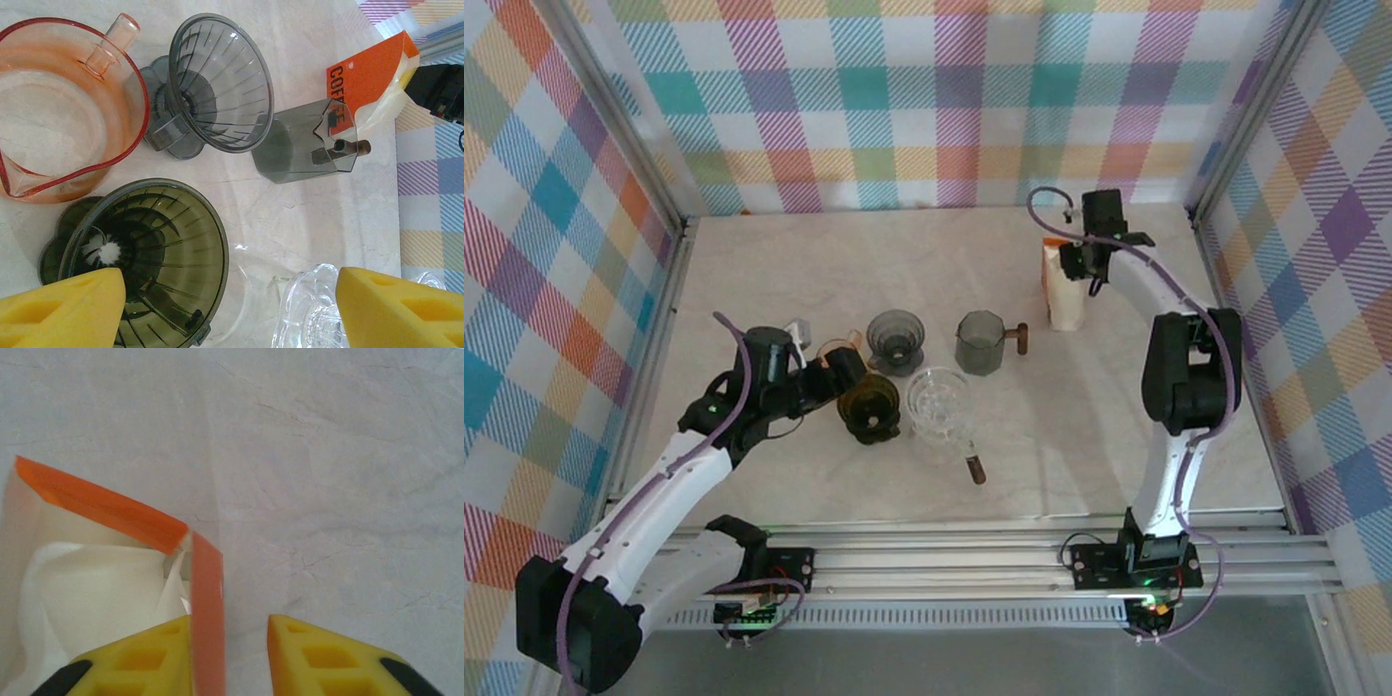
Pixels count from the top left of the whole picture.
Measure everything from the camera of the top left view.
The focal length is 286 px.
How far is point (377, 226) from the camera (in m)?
0.593
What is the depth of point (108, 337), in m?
0.082
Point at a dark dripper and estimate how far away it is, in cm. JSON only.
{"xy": [145, 246], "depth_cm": 22.3}
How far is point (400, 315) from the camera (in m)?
0.061
